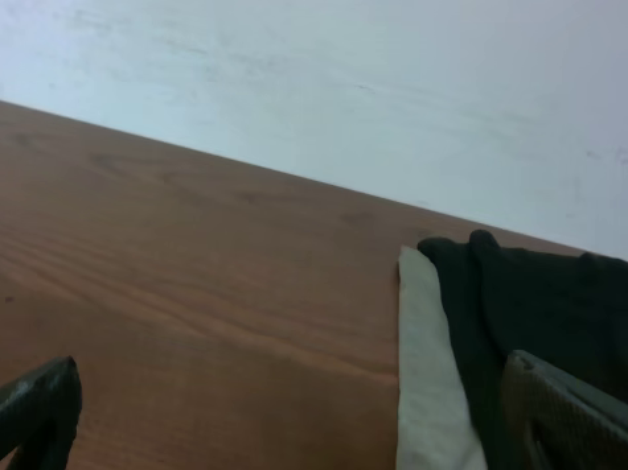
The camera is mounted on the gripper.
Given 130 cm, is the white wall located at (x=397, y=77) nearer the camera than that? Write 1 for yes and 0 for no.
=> 1
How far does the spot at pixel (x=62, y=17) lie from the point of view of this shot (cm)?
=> 55.8 cm.
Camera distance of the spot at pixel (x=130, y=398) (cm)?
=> 26.6 cm.
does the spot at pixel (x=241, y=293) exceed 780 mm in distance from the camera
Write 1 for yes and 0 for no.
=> 0
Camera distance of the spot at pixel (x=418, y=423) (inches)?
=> 11.8 in.
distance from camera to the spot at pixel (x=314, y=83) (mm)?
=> 559 mm.
